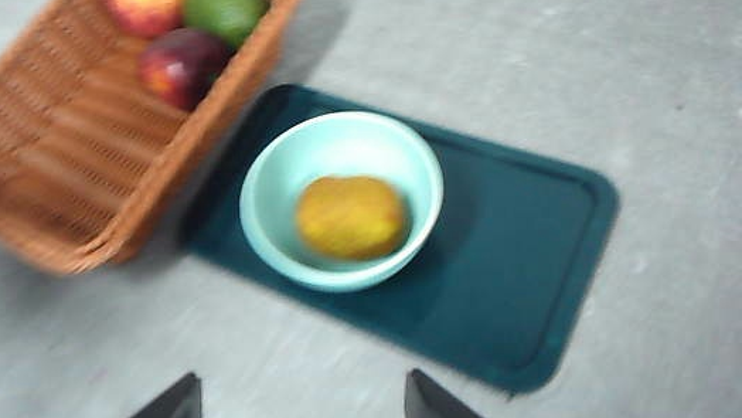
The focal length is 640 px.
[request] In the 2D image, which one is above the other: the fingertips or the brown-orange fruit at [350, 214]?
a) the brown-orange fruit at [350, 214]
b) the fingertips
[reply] a
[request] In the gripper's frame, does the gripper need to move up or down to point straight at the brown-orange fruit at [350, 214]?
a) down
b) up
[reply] a
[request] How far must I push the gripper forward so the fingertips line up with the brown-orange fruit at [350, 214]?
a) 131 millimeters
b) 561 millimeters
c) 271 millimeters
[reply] c
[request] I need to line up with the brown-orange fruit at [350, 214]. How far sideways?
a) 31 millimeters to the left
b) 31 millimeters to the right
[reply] b
